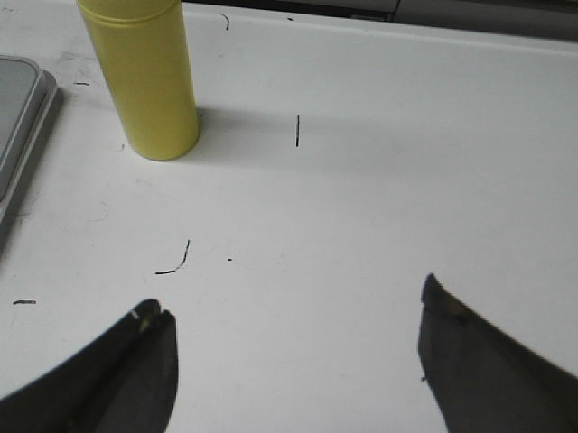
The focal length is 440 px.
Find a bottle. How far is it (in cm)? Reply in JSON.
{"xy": [137, 35], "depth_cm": 27.3}
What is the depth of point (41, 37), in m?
0.453
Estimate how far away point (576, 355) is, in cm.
33.7
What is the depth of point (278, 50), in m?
0.474
